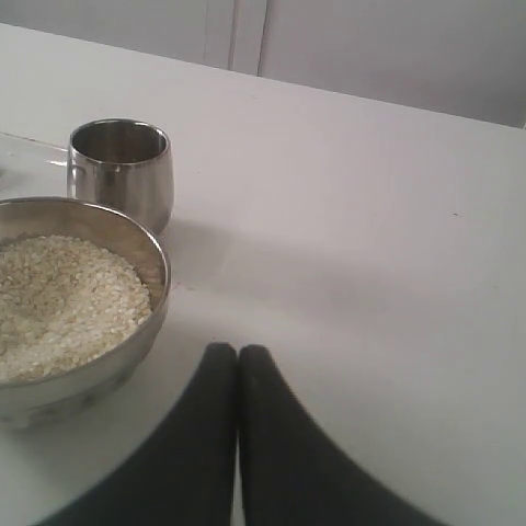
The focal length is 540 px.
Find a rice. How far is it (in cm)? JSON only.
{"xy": [23, 311], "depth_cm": 29.3}
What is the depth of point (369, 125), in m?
0.668
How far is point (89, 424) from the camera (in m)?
0.292
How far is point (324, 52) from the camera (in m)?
1.045
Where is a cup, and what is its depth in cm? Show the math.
Pixel: (118, 167)
Edges: (69, 142), (172, 187)
Span in the image = sqrt((172 - 69)**2 + (187 - 142)**2) = 112 px
Actual span ~ 7.9 cm
Depth = focal length * actual span / span in the image = 540 * 7.9 / 112 = 38.1 cm
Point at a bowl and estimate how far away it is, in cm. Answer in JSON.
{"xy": [11, 406], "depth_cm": 24.3}
